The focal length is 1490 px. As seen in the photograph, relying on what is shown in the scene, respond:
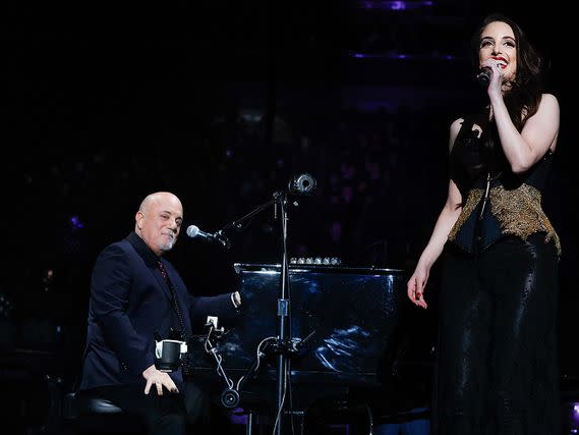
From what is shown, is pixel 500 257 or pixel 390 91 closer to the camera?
pixel 500 257

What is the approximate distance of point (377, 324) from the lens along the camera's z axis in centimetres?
643

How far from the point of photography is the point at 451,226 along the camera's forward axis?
16.3 ft

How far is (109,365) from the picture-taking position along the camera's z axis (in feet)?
24.3

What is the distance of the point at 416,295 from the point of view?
195 inches

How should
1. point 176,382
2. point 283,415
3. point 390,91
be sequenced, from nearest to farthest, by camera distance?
point 283,415
point 176,382
point 390,91

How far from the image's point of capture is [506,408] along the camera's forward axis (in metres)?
4.17

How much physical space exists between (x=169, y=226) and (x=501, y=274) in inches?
169

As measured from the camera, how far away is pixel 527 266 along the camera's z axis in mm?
4233

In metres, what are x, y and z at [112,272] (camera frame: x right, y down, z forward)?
(-0.89, 0.28, 7.53)

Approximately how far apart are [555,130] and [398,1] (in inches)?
399

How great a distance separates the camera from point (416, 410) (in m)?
7.76

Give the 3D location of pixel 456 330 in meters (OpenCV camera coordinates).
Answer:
(0.49, 0.33, 4.35)

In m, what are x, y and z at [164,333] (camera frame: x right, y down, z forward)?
(-0.65, 0.60, 7.71)

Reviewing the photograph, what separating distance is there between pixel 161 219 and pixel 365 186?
5595 millimetres

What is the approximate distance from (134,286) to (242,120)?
9.89 meters

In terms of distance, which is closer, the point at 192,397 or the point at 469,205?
the point at 469,205

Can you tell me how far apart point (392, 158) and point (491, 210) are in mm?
10599

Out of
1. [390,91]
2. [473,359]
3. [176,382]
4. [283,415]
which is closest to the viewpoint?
[473,359]

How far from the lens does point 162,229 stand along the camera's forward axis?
8.33m

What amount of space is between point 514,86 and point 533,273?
73cm

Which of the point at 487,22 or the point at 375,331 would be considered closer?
the point at 487,22

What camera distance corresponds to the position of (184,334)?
7745mm
